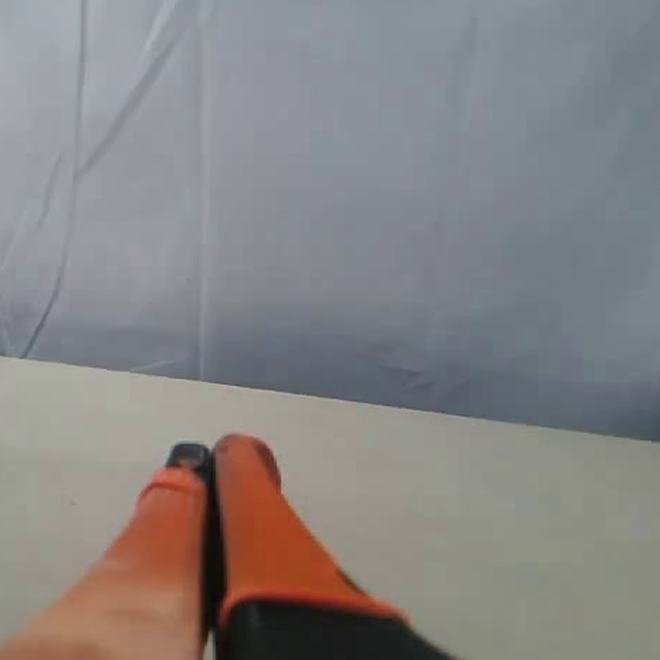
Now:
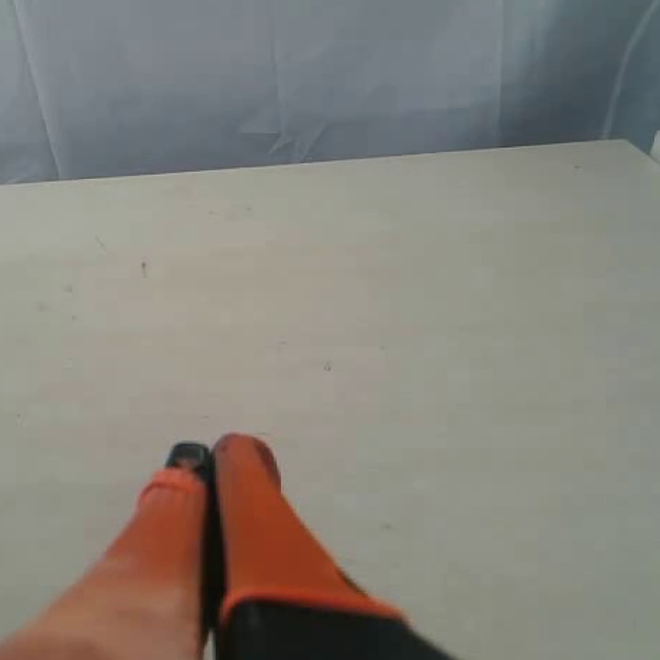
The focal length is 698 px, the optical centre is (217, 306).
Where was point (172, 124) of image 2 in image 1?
[317, 344]
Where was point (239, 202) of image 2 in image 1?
[373, 449]
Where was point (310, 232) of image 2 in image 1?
[443, 505]
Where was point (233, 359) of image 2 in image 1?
hidden
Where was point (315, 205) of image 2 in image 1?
[451, 472]
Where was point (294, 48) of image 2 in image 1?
[449, 303]
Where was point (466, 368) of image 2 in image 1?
out of view
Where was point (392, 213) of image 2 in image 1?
[532, 504]
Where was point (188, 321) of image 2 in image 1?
hidden
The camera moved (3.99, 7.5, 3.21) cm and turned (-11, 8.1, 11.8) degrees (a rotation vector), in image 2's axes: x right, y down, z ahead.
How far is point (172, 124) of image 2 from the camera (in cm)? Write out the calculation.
In image 1: (317, 344)
Lens distortion: small
Corrected for the turn = (317, 344) rotated by (11, -8.1, -11.8) degrees = (210, 199)
Parallax in y = 199 - 124 = 75 px
Pixels from centre = 199 - 306 = -107 px
Depth = (focal length * move down - pixels from centre * move ahead) / parallax = (698 * 7.5 - (-107) * 3.21) / 75 = (5235 - (-343.47)) / 75 = 5578.47 / 75 = 74.4 cm
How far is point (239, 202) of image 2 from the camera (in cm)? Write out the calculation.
In image 1: (373, 449)
Lens distortion: small
Corrected for the turn = (373, 449) rotated by (11, -8.1, -11.8) degrees = (282, 289)
Parallax in y = 289 - 202 = 87 px
Pixels from centre = 289 - 306 = -17 px
Depth = (focal length * move down - pixels from centre * move ahead) / parallax = (698 * 7.5 - (-17) * 3.21) / 87 = (5235 - (-54.57)) / 87 = 5289.57 / 87 = 60.8 cm
